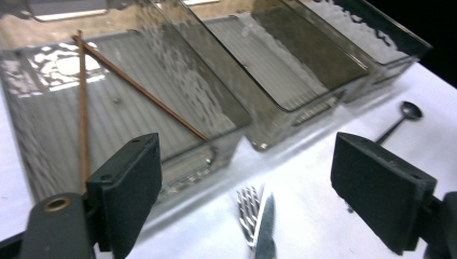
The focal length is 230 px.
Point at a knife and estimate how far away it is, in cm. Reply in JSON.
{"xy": [267, 212], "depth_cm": 23.2}
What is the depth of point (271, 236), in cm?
21.4
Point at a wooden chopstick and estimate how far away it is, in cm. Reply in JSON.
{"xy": [93, 52], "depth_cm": 29.9}
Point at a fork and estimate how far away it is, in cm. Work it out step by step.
Location: (248, 200)
Edge pixels: (239, 219), (256, 217)
Size in the image = √((256 - 239)² + (219 - 217)²) = 17 px
Physical size ≈ 1.7 cm
Distance = focal length · physical size / size in the image = 230 · 1.7 / 17 = 23.0 cm
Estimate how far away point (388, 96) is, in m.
0.393
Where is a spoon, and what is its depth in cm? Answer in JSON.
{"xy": [412, 113], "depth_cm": 37.0}
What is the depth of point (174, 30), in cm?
25.3
